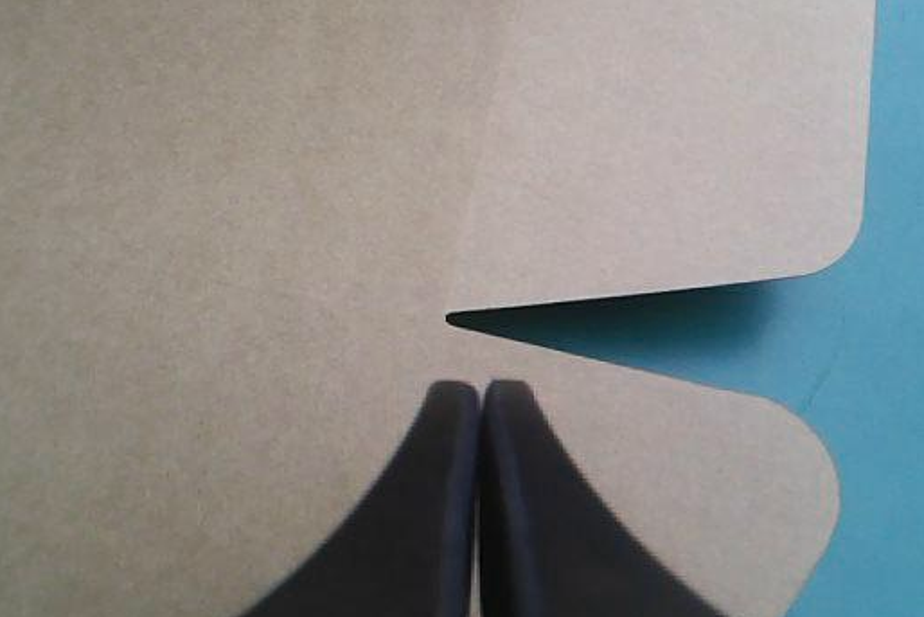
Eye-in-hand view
Looking through the camera, the slit at pixel (615, 310) is about 24.2 centimeters away.
The horizontal offset in the image from the tool tip to the slit at pixel (615, 310) is 3.8 centimeters to the right.
